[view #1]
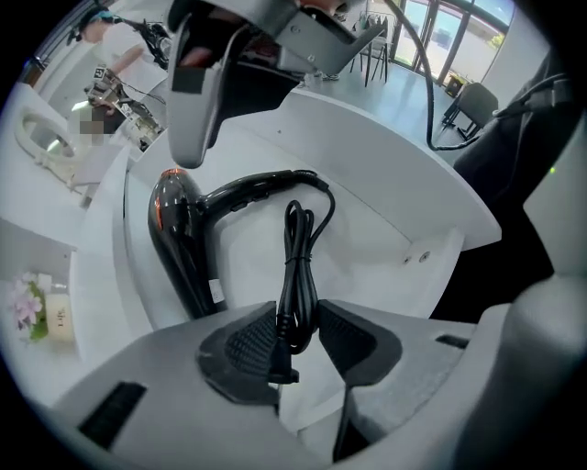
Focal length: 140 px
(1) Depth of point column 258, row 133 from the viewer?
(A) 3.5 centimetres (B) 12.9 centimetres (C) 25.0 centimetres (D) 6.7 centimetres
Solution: (C) 25.0 centimetres
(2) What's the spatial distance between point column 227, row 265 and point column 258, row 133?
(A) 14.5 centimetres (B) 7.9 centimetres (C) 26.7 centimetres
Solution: (C) 26.7 centimetres
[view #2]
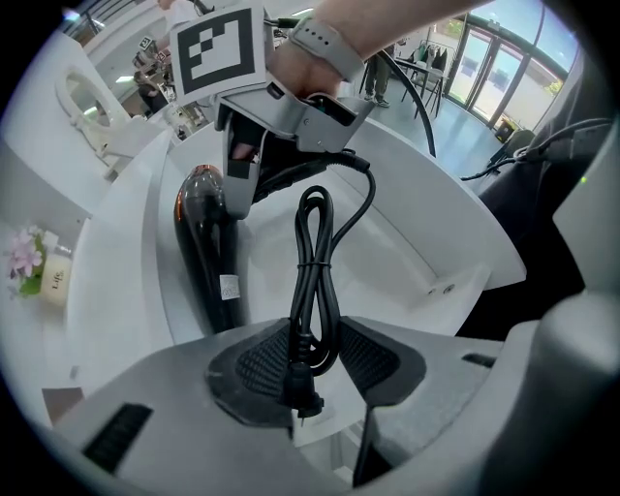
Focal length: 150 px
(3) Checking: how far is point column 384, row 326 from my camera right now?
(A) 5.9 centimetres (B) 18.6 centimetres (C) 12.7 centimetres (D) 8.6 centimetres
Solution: (D) 8.6 centimetres
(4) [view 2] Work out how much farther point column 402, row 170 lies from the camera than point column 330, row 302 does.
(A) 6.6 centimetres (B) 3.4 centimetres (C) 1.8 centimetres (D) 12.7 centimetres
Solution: (B) 3.4 centimetres
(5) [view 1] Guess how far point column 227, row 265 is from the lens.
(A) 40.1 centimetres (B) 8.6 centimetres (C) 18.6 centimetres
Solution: (C) 18.6 centimetres
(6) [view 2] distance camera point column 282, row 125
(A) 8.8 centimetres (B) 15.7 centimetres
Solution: (A) 8.8 centimetres
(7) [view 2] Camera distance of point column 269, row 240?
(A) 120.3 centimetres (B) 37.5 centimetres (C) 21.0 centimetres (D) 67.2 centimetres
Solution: (C) 21.0 centimetres
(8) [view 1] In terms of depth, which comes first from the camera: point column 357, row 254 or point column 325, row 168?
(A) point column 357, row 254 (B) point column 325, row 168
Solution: (A) point column 357, row 254
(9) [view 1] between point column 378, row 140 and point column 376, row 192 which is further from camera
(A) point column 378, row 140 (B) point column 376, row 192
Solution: (B) point column 376, row 192
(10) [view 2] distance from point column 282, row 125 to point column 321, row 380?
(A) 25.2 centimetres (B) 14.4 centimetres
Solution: (A) 25.2 centimetres
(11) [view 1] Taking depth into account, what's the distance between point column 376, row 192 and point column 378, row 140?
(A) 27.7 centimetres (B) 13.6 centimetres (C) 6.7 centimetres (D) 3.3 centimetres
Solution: (C) 6.7 centimetres
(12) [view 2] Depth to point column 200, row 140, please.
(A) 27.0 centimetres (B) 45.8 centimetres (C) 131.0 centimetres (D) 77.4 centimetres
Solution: (A) 27.0 centimetres
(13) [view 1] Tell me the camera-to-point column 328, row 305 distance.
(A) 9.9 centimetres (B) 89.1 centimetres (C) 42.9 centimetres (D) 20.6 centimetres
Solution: (A) 9.9 centimetres
